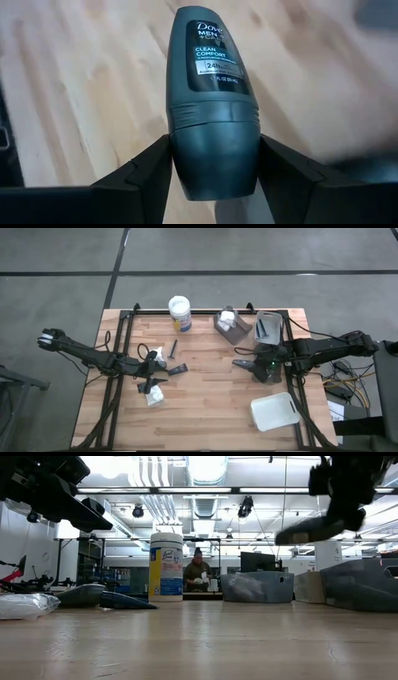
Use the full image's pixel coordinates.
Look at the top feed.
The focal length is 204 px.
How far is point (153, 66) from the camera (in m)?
0.29
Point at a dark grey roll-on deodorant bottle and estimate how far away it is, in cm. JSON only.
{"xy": [211, 93], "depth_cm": 9.1}
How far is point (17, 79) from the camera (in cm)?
38.7
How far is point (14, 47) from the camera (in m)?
0.41
